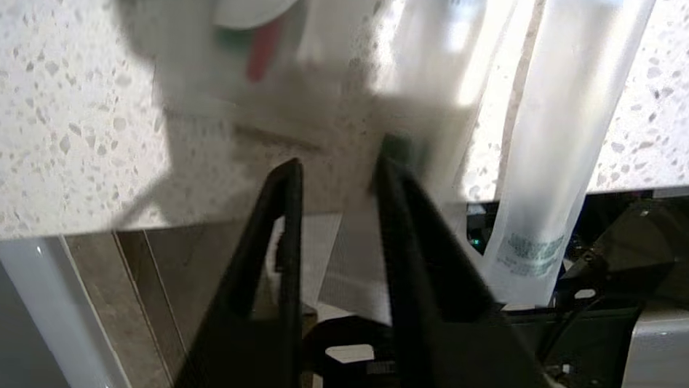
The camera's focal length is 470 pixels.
depth at the blurred flat packet at x=266, y=41 - 176 mm
3D distance between the wrapped toiletries at x=564, y=114 and the blurred flat packet at x=266, y=41 - 112 mm
true distance the spot at x=407, y=156 to the spot at x=554, y=267 - 79 mm
the wrapped toiletries at x=564, y=114 distance from lens - 180 mm
